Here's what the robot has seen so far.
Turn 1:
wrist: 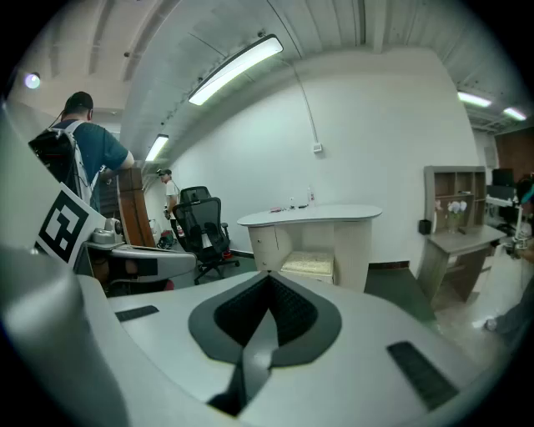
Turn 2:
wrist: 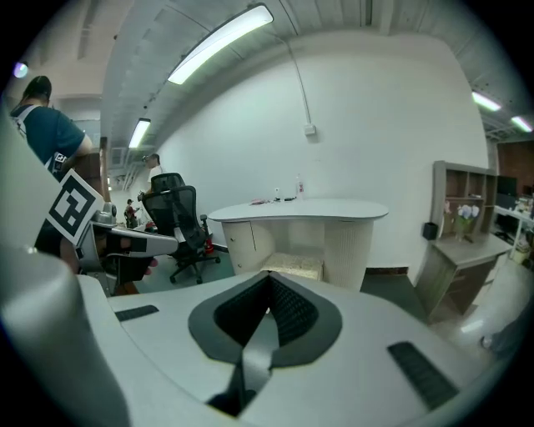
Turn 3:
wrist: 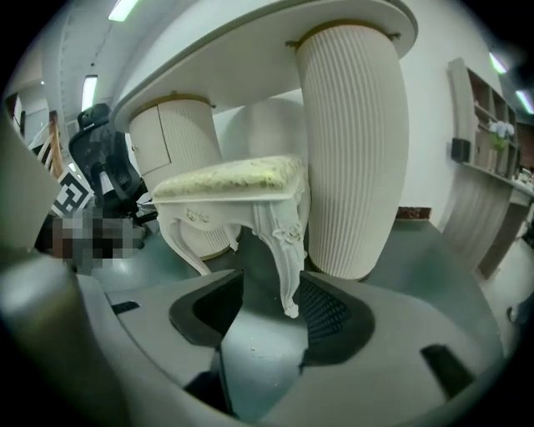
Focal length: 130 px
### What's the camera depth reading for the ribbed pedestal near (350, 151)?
about 0.22 m

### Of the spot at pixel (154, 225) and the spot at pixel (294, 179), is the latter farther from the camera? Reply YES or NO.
NO

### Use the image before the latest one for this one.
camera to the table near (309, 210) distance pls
about 0.68 m

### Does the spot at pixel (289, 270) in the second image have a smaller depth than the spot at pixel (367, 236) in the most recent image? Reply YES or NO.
NO

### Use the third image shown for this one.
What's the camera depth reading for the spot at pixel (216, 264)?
about 0.55 m

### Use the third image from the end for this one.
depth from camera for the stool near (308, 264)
about 0.83 m

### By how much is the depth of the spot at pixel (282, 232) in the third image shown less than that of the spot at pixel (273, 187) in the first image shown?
1.24 m

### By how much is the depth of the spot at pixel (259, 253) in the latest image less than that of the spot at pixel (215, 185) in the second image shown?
0.92 m

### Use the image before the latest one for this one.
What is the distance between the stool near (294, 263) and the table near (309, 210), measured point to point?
about 0.33 m

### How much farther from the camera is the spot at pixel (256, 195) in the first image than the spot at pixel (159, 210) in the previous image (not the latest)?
0.61 m

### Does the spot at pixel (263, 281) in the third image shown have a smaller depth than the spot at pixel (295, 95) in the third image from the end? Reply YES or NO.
YES

